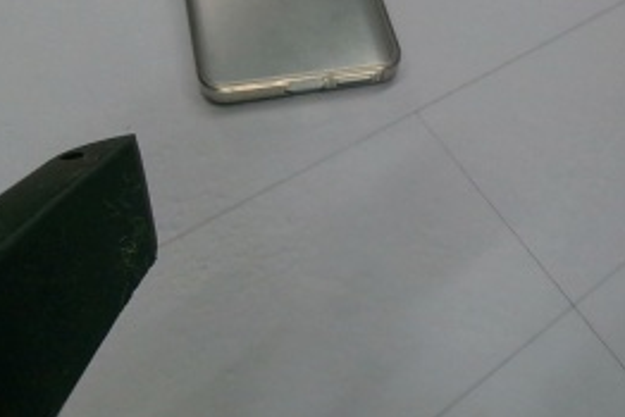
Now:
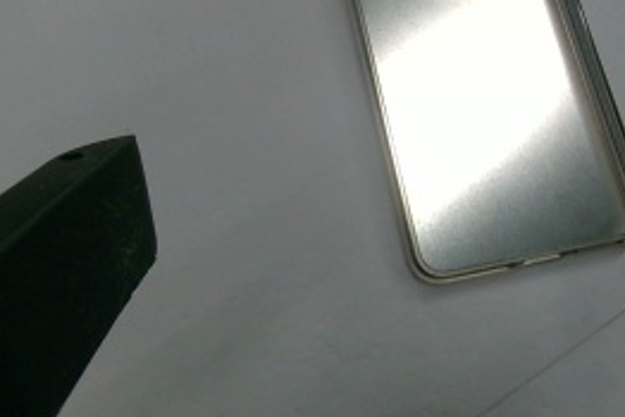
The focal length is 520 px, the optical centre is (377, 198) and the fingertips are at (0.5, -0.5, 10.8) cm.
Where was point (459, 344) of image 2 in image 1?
[238, 147]
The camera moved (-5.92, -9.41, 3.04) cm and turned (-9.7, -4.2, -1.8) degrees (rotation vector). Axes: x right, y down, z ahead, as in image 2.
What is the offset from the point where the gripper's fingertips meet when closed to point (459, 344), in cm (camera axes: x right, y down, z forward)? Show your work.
Same point in image 1: (238, 147)
Lens distortion: small
With the camera's turn undone = (238, 147) rotated by (9.7, 4.2, 1.8) degrees = (278, 53)
Shift in y = 53 - 344 = -291 px
Pixels from centre = 53 - 198 = -145 px
Depth = (focal length · move down - pixels from centre · move ahead) / shift = (520 · (-9.41) - (-145) · 3.04) / (-291) = (-4893.2 - (-440.8)) / (-291) = -4452.4 / (-291) = 15.3 cm
Right of the camera = (x - centre x) · depth / focal length = (459 - 377) · 15.3 / 520 = 2.4 cm
Down from the camera = (y - centre y) · depth / focal length = (344 - 198) · 15.3 / 520 = 4.3 cm
Offset = (right, down, depth) - fingertips = (2.4, 4.3, 15.3) - (0.5, -0.5, 10.8) = (1.9, 4.8, 4.5) cm
Would the fingertips close on that exact spot? no
